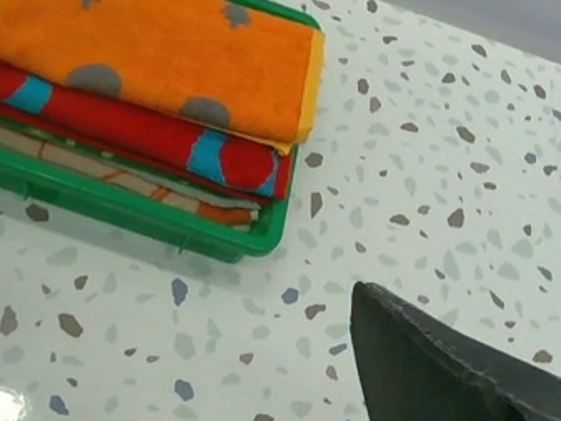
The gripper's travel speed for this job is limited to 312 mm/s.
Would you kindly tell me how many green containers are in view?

There is one green container in view.

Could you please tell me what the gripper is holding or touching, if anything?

The gripper does not appear to be holding or touching any object.

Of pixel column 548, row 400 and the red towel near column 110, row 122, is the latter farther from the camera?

yes

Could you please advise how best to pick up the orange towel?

Pinch the folded layers together and lift gently.

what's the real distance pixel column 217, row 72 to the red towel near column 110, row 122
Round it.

roughly 9 centimeters

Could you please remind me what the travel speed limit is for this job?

The travel speed limit is 312 mm/s.

